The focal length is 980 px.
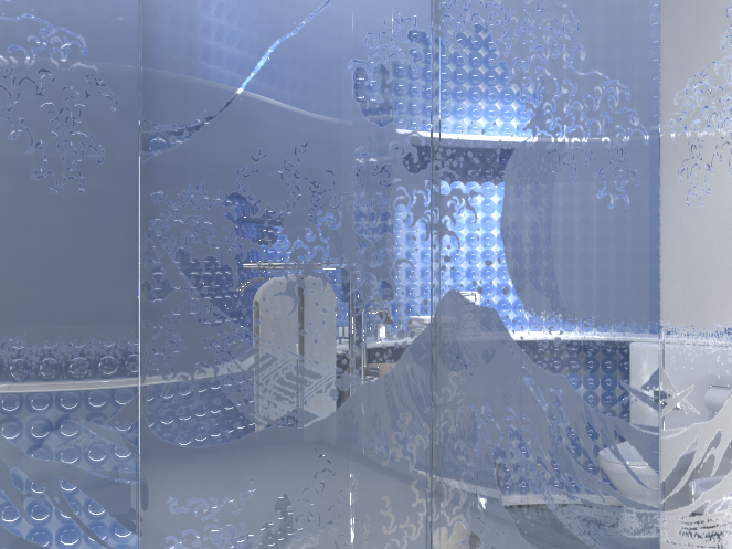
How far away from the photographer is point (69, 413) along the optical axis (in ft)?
9.90

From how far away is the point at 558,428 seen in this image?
12.4 ft

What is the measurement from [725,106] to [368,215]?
1.40m

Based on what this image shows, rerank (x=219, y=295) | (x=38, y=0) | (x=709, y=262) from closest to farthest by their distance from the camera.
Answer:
1. (x=38, y=0)
2. (x=219, y=295)
3. (x=709, y=262)

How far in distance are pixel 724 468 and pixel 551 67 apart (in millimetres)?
1634

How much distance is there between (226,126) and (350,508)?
1380 millimetres

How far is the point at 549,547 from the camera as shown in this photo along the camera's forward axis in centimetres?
377

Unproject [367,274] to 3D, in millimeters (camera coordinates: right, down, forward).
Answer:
(3, 0, 3439)

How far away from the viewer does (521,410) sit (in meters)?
3.71

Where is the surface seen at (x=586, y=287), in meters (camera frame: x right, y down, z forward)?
(0.86, 0.05, 3.84)

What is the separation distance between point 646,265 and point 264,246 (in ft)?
5.34

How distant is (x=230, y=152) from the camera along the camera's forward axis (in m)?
3.21

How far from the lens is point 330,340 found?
3.38 meters

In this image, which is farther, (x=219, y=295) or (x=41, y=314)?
(x=219, y=295)

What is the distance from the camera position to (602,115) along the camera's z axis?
3861 millimetres

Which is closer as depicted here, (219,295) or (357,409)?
(219,295)

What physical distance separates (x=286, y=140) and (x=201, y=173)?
0.32 meters

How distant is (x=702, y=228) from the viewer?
374 centimetres

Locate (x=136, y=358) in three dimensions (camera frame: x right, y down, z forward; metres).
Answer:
(-0.73, 0.27, 3.11)

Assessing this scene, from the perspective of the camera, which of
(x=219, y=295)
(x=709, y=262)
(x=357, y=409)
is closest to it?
(x=219, y=295)

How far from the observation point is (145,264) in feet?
10.1

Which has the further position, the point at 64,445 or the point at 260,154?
the point at 260,154

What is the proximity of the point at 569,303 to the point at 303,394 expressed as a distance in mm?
1142
